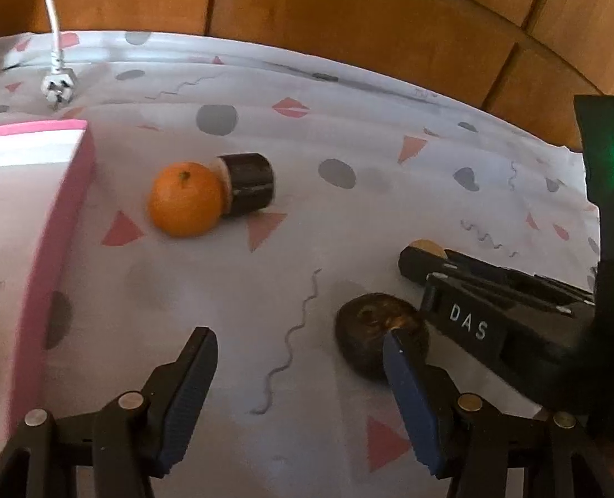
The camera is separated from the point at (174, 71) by 290 millimeters.
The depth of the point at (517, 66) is 367 millimeters.
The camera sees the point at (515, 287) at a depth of 162 millimeters.
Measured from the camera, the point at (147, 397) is 73 millimeters away.
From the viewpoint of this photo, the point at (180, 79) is 283 millimeters away.
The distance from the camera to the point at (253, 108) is 239 millimeters.
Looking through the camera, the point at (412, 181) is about 274 millimeters away.
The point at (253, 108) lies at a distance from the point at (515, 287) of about 215 millimeters.
